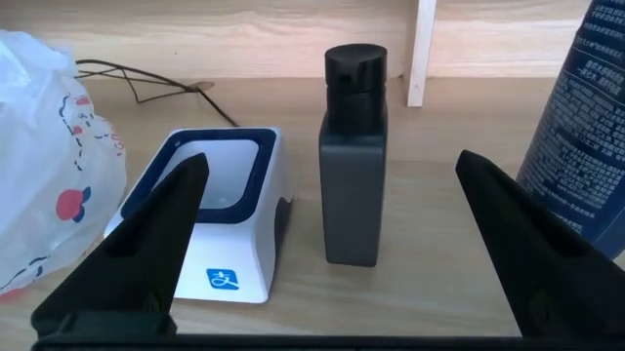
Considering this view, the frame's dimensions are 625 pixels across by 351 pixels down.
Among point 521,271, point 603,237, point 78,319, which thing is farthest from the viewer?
point 603,237

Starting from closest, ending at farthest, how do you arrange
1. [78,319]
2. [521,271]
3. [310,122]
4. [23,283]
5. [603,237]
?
1. [78,319]
2. [521,271]
3. [603,237]
4. [23,283]
5. [310,122]

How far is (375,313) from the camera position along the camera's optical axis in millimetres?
189

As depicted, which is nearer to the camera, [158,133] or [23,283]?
[23,283]

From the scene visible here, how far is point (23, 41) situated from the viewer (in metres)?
0.285

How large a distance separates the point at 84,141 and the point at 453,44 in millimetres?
440

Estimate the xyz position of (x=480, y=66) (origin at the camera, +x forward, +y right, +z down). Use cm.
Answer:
(44.3, 23.4, -15.2)

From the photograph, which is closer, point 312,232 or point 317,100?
point 312,232

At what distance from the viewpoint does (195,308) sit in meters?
0.201

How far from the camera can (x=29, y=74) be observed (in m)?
0.263

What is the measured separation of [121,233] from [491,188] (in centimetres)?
10.6

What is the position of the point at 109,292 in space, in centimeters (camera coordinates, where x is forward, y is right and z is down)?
(6.7, -4.2, 2.4)

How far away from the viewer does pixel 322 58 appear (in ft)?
1.607

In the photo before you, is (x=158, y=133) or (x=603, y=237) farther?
(x=158, y=133)

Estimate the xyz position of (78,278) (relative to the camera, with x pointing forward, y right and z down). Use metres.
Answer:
(0.069, -0.050, 0.022)

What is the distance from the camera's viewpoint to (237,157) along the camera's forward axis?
0.226 metres

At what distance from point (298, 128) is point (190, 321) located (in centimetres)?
24.2

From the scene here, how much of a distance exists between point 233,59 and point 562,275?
0.531 meters

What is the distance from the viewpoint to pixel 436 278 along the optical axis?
0.668ft

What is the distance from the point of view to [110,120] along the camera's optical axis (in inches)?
17.64

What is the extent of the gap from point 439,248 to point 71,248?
26.2 cm

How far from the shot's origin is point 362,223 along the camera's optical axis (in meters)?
0.190

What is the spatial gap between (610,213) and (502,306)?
78 mm
